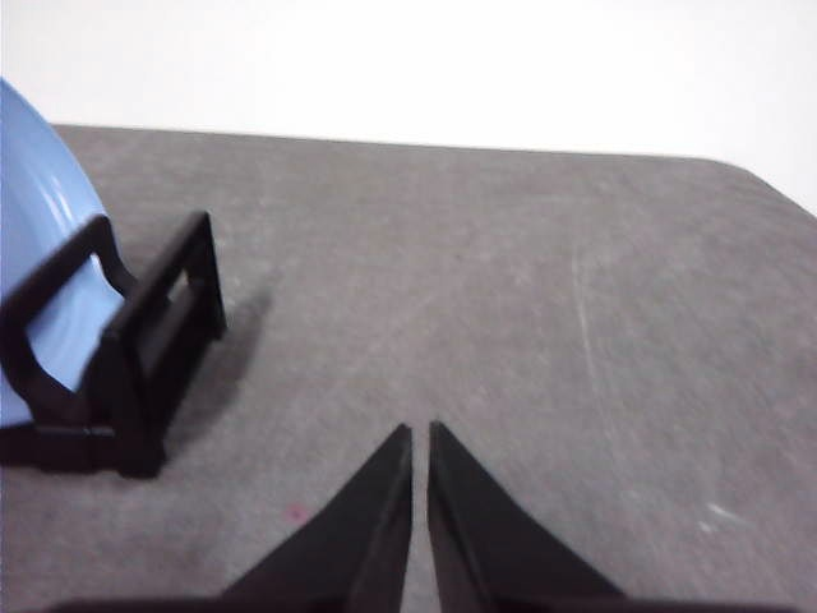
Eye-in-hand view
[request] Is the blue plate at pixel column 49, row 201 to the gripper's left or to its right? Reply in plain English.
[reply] For alignment with the blue plate at pixel column 49, row 201, the direction of travel is left.
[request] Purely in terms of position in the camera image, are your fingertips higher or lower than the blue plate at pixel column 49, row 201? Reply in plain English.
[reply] In the camera image, the fingertips appear lower than the blue plate at pixel column 49, row 201.
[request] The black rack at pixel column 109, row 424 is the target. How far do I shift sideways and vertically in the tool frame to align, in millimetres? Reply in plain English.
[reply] Aligning the claw with the black rack at pixel column 109, row 424 in the gripper's own frame takes 139 mm left and 72 mm down.
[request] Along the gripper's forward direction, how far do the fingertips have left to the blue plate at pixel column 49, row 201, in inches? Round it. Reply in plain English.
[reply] The blue plate at pixel column 49, row 201 lies ahead of the gripper tips, along the gripper axis, by 9 in.
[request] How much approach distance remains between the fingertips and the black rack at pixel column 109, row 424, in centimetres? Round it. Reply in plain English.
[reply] Moving straight along its axis, the tool tip reaches the level of the black rack at pixel column 109, row 424 after 12 cm.
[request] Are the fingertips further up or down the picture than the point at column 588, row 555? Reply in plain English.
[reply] In the picture, the fingertips appear further up.
